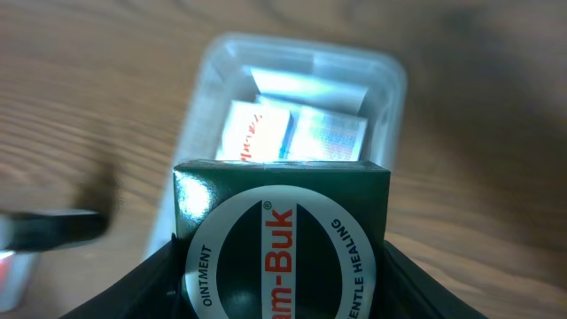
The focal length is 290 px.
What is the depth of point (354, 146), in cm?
23.5
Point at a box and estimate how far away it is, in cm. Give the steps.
Location: (280, 221)
Edges: (179, 239), (383, 239)
Size in the image = 383 - 179 = 204 px
Real size ≈ 5.7 cm
Depth = focal length * real size / size in the image = 290 * 5.7 / 204 = 8.1 cm
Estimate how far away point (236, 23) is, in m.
0.312
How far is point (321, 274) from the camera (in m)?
0.079
